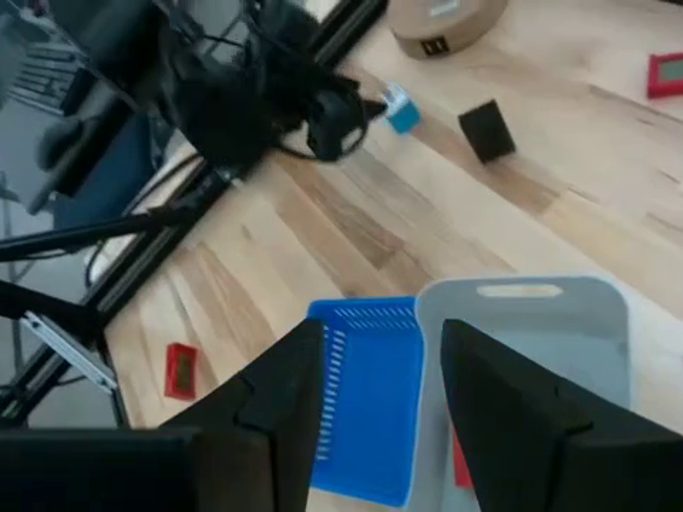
- From this vantage point, how far off is the point at 511,255?
a: 40 cm
b: 89 cm
- a
- From this vantage point, how far off is the point at 256,255?
a: 86 cm
b: 58 cm
c: 128 cm
- b
- From this vantage point, how far off is the point at 305,379?
a: 8 cm
b: 69 cm
c: 16 cm
d: 33 cm
- a
- From this vantage point, how far off is the point at 61,124?
a: 178 cm
b: 88 cm
- b
